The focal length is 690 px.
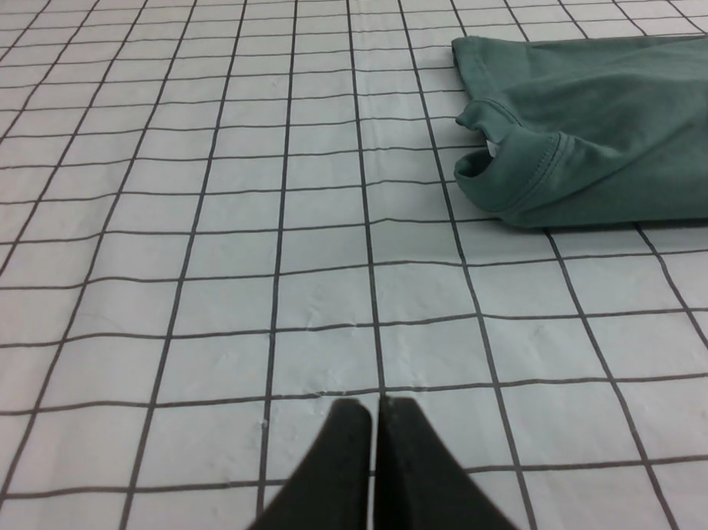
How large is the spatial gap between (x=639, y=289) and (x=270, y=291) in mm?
177

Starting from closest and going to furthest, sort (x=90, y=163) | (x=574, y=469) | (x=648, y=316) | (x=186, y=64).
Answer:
(x=574, y=469) → (x=648, y=316) → (x=90, y=163) → (x=186, y=64)

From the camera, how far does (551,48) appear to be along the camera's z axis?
0.54 meters

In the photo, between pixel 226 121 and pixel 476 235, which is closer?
pixel 476 235

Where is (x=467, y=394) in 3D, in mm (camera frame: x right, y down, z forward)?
(47, 53, 285)

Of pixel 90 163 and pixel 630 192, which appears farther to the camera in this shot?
pixel 90 163

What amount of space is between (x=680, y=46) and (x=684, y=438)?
0.31 m

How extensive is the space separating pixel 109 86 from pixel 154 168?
0.13 metres

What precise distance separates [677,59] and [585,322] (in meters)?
0.22

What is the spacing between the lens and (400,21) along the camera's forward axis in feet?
1.98

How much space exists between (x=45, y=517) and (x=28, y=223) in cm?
19.5

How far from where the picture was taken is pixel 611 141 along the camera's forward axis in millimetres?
362

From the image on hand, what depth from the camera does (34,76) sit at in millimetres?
536

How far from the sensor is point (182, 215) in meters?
0.39

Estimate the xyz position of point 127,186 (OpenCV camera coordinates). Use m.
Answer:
(-0.134, -0.047, 0.415)

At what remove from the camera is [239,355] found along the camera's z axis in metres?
0.30

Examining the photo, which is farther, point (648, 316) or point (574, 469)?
point (648, 316)

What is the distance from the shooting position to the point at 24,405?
0.29 metres

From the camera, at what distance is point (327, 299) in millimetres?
332

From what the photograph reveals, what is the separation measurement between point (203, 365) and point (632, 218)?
0.23 meters

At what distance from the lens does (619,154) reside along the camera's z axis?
344 millimetres

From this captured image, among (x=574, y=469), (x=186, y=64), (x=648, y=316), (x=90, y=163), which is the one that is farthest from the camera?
(x=186, y=64)

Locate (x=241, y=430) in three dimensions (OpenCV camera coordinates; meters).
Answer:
(-0.044, 0.065, 0.274)
